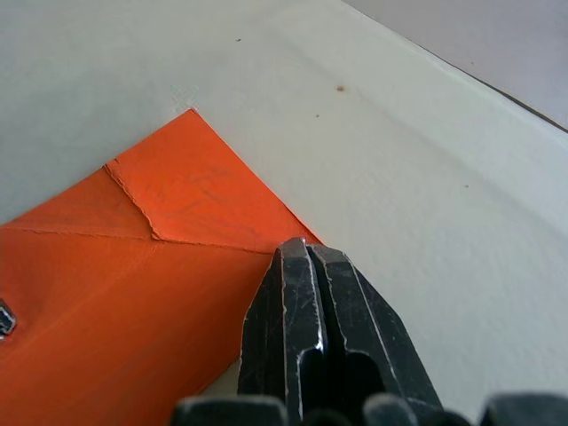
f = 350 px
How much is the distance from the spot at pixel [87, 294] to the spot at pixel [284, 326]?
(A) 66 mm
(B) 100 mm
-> (A) 66 mm
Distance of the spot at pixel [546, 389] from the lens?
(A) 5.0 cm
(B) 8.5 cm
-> (B) 8.5 cm
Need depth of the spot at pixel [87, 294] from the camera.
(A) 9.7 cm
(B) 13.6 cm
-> (A) 9.7 cm
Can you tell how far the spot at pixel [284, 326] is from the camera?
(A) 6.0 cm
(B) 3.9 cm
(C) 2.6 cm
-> (A) 6.0 cm
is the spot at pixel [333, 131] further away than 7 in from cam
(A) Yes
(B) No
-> (B) No
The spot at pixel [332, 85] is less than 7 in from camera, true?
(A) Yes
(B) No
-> (A) Yes
